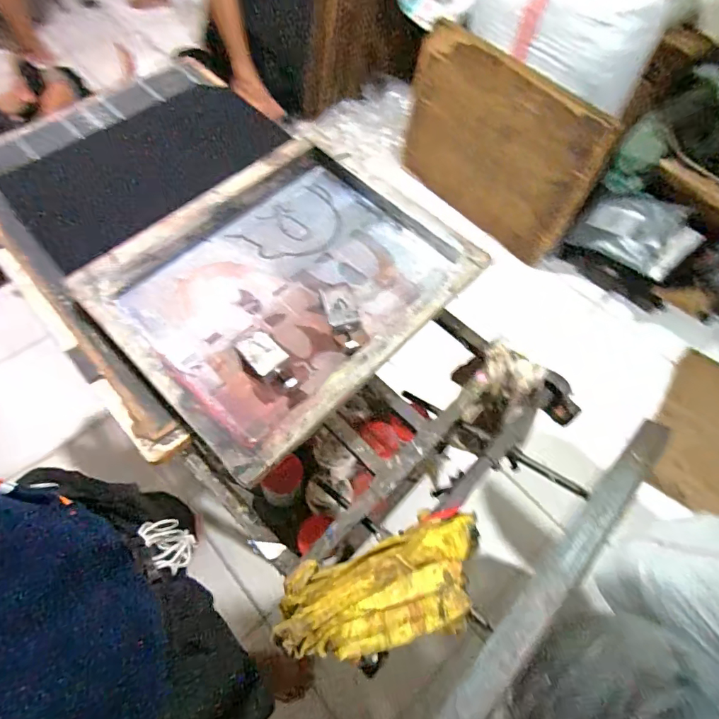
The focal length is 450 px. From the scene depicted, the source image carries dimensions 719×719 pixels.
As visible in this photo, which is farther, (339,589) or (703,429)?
(703,429)

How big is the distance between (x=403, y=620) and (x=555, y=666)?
664mm

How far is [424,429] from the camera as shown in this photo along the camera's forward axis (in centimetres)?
73.8

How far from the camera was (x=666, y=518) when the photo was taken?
123.3cm

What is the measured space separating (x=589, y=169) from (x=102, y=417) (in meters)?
1.789

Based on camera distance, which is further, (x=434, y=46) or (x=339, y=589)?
(x=434, y=46)

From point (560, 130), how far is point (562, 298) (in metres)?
0.691

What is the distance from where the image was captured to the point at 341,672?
1199 millimetres

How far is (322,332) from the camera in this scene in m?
0.787

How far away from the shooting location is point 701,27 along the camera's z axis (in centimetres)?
166.2

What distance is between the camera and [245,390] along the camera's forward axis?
2.380ft

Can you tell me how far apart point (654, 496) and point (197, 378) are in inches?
53.71

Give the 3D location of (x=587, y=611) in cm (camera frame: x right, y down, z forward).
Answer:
(57.4, 63.5, 114.0)

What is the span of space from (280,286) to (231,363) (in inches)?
6.89

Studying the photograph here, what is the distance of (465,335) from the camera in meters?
0.817

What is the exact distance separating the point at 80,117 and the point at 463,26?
4.457ft

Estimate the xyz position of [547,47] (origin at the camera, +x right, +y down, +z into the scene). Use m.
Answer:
(0.575, -0.953, 1.381)

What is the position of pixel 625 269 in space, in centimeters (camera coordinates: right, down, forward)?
(100.9, -33.9, 171.0)

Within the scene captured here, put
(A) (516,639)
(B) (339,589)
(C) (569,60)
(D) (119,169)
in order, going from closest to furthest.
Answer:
(A) (516,639)
(B) (339,589)
(D) (119,169)
(C) (569,60)

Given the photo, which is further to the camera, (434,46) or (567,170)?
(434,46)

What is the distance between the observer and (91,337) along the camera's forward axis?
753 mm

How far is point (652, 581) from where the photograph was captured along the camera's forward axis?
41.87 inches

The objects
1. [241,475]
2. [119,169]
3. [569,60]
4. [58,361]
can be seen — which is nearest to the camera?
[241,475]
